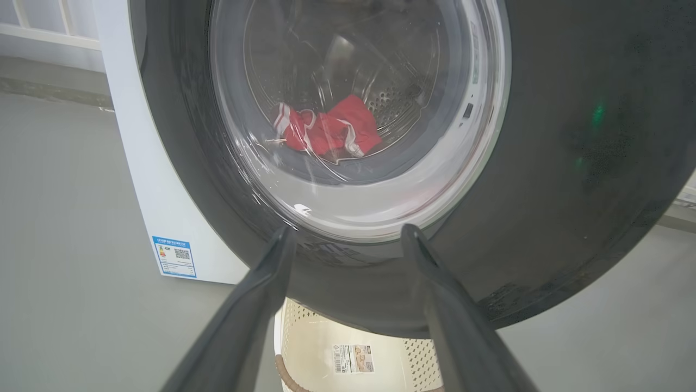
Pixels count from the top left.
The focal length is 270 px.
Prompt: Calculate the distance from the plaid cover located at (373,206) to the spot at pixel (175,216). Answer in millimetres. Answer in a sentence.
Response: The camera can't see the plaid cover from here.

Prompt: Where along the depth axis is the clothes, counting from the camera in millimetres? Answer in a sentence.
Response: The estimated depth of the clothes from the camera is 456 millimetres.

